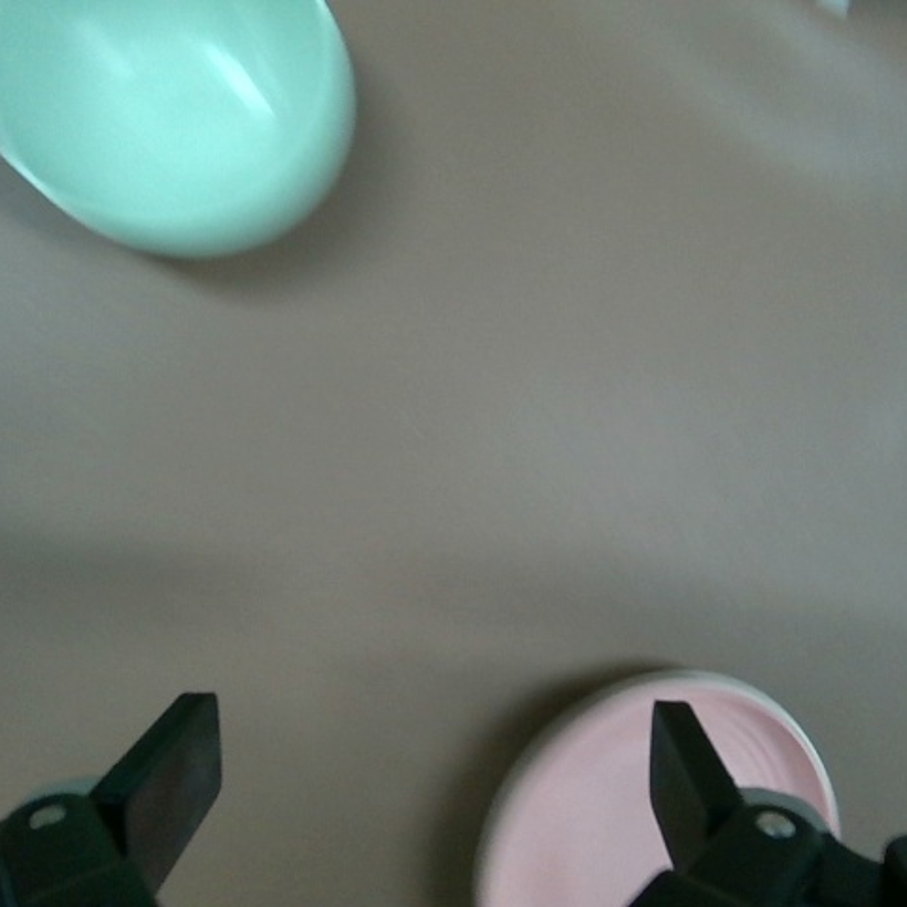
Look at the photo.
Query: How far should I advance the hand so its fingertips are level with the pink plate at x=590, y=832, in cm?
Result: 18.1 cm ahead.
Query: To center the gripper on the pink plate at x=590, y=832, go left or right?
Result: Pretty sure it's right.
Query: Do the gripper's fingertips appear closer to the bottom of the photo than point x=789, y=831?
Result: No.
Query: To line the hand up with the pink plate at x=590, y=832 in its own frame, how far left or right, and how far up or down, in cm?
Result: Move 6.3 cm right and 13.5 cm down.
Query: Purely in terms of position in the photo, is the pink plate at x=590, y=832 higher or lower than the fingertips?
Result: In the photo, the pink plate at x=590, y=832 appears lower than the fingertips.
